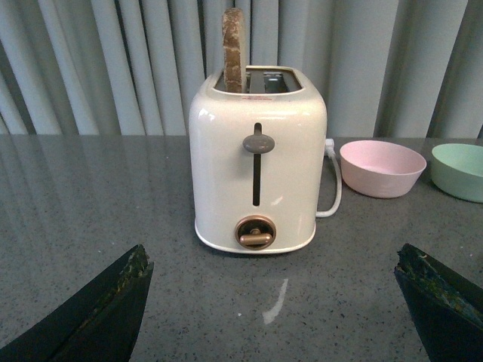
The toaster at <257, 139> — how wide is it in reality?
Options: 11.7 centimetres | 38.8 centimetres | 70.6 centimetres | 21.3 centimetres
11.7 centimetres
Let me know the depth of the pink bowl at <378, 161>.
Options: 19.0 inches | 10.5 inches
19.0 inches
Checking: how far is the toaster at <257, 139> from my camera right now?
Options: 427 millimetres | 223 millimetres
223 millimetres
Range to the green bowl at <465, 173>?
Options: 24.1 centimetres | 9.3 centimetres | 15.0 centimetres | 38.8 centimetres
38.8 centimetres
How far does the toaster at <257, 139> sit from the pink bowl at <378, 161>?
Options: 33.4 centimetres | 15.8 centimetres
33.4 centimetres
